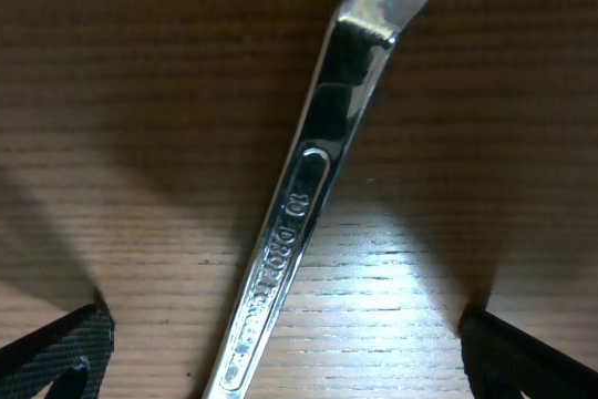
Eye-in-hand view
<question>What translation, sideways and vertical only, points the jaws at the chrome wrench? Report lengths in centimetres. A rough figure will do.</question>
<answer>right: 1 cm and up: 7 cm</answer>
